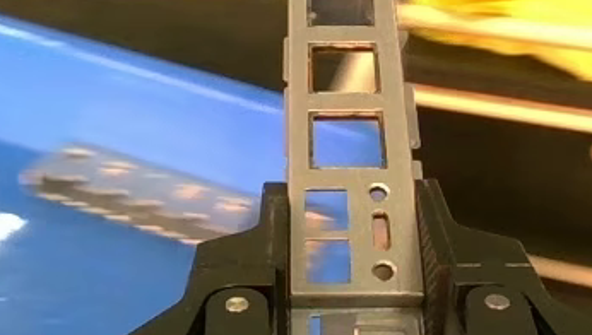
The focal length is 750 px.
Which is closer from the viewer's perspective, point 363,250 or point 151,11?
point 363,250

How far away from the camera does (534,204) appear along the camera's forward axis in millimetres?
1307

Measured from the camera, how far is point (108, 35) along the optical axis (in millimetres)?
561

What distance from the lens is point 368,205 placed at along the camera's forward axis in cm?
15.9

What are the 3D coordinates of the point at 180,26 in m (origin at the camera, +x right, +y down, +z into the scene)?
(-0.087, -0.106, 0.571)

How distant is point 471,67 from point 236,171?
2.117ft

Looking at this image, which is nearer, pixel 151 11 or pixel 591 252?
pixel 151 11

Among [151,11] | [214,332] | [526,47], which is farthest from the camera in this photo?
[526,47]

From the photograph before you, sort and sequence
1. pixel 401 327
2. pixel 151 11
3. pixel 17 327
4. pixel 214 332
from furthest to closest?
pixel 151 11 > pixel 17 327 > pixel 401 327 > pixel 214 332

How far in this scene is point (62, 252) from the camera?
1.173 ft

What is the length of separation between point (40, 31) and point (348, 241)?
0.906ft

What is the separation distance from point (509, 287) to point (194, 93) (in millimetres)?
257

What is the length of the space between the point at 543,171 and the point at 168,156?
112.6cm

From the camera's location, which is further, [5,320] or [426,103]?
[426,103]

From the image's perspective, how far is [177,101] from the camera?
365 mm

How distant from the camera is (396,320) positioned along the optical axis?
14.5 cm

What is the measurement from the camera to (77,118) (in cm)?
39.2

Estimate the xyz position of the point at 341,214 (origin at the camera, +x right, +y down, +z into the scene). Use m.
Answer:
(0.010, 0.010, 0.163)

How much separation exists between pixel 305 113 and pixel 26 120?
272 millimetres

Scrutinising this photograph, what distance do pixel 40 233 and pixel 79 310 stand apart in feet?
0.176

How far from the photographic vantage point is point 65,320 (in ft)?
1.073

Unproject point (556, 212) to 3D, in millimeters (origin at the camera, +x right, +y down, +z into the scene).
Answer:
(456, 80, 1290)

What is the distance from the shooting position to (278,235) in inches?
5.63
